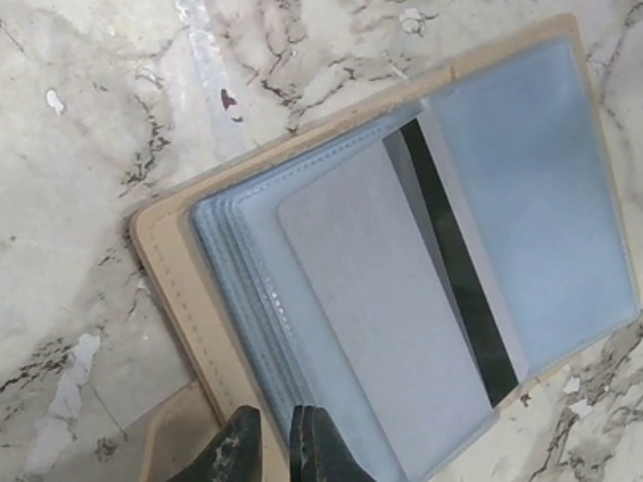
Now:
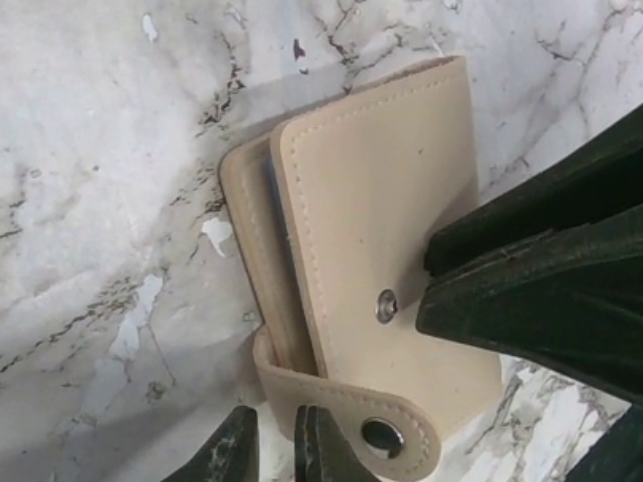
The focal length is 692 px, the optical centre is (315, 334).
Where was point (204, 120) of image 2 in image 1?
[127, 180]
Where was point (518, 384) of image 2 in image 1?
[572, 418]
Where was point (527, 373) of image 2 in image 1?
[584, 405]
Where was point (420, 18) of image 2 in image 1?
[374, 47]
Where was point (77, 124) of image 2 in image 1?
out of view
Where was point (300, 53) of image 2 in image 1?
[230, 102]
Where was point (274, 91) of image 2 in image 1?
[204, 142]
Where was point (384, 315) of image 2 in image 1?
moved
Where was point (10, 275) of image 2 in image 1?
out of view
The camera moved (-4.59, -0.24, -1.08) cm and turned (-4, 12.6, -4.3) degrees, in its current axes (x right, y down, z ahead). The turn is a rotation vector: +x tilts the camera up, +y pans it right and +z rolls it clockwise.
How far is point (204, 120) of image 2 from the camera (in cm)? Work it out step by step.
Same point in image 1: (127, 180)
Lens distortion: small
Corrected for the turn = (127, 180) rotated by (4, -12.6, 4.3) degrees = (-40, 90)
Parallax in x = -40 - 204 = -244 px
Pixels from centre = -40 - 315 = -355 px
Depth = (focal length × move right - pixels from centre × move ahead) / parallax = (692 × (-4.59) - (-355) × (-1.08)) / (-244) = (-3176.28 - 383.4) / (-244) = -3559.68 / (-244) = 14.6 cm
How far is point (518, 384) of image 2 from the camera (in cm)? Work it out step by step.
Same point in image 1: (572, 418)
Lens distortion: small
Corrected for the turn = (572, 418) rotated by (4, -12.6, 4.3) degrees = (404, 378)
Parallax in x = 404 - 518 = -114 px
Pixels from centre = 404 - 315 = 89 px
Depth = (focal length × move right - pixels from centre × move ahead) / parallax = (692 × (-4.59) - 89 × (-1.08)) / (-114) = (-3176.28 - (-96.12)) / (-114) = -3080.16 / (-114) = 27.0 cm
